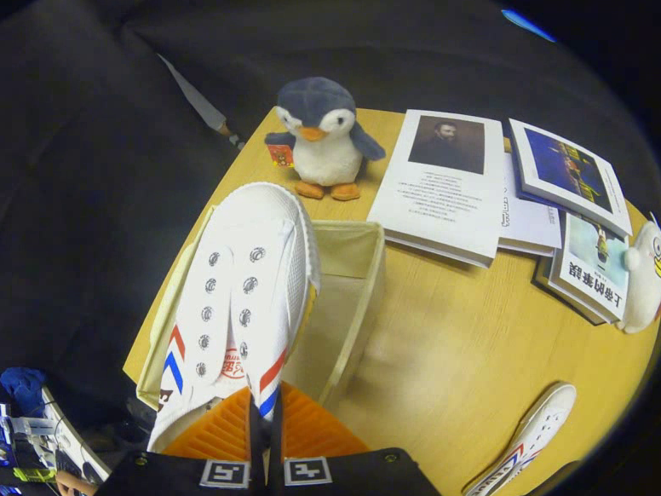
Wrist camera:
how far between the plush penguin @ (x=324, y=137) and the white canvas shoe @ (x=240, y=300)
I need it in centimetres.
28.2 centimeters
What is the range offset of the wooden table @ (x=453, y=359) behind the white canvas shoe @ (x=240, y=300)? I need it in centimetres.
18.9 centimeters
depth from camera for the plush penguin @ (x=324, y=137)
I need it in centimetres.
33.4 centimeters
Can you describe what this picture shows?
A gripper with orange fingers holds a white shoe over a cream-colored bin on a table that also has a plush penguin, several books and another shoe on it.
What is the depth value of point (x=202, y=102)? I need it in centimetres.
75.1 centimeters
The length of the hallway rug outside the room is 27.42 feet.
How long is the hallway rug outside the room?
The hallway rug is 27.42 feet long.
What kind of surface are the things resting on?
A light wooden table
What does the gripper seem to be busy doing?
Moving a shoe into or out of a bin
